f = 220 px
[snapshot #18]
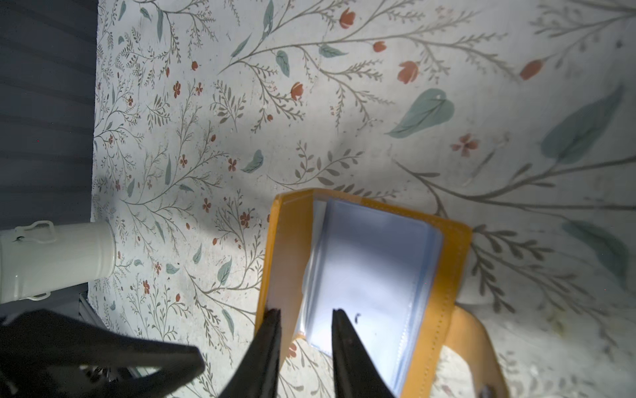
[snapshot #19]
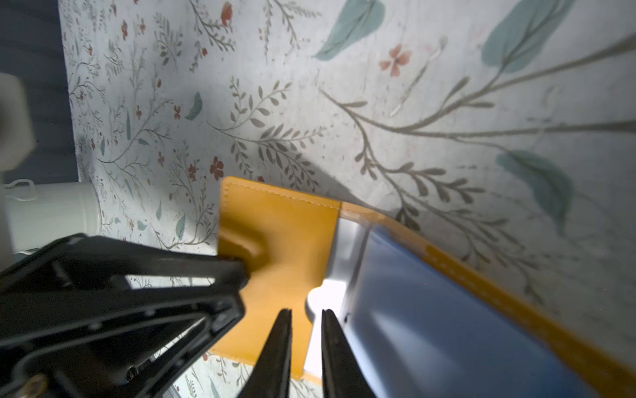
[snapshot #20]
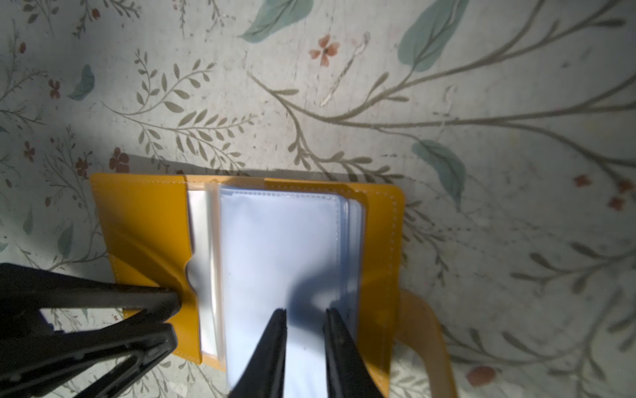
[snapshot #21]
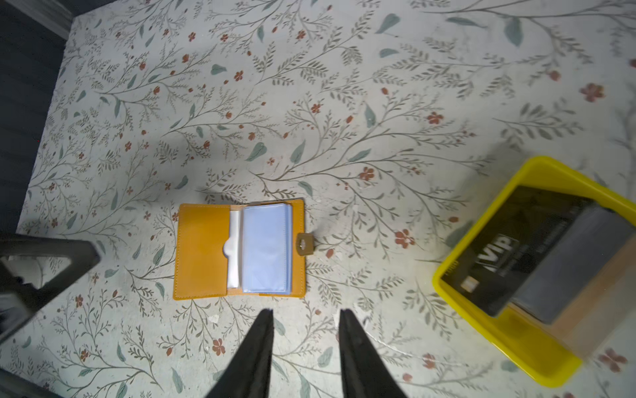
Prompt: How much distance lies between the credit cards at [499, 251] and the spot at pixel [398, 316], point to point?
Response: 4.1 in.

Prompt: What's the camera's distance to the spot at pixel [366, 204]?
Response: 9.8 in.

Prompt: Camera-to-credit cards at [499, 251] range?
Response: 6.9 in.

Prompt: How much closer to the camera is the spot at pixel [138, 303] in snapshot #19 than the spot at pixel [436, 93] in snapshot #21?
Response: 6.5 in.

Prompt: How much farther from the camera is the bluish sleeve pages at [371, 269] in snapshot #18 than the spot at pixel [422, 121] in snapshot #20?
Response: 1.8 in.

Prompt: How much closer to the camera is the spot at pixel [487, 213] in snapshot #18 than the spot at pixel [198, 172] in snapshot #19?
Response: 2.9 in.

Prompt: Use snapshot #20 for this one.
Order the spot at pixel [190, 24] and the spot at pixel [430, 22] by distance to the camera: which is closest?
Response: The spot at pixel [430, 22].

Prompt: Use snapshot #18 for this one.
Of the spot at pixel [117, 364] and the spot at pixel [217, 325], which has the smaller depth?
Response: The spot at pixel [117, 364].

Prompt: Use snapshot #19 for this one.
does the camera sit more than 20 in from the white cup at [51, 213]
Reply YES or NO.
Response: NO.

